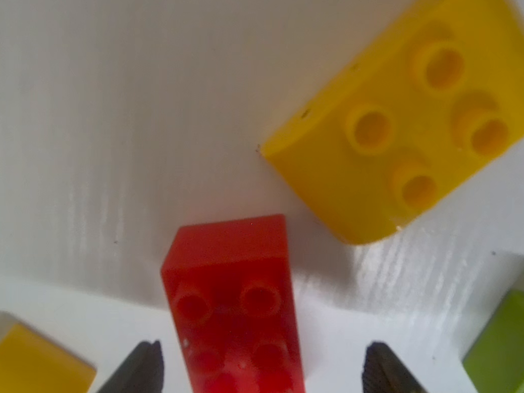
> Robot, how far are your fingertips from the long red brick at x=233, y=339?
roughly 0.8 inches
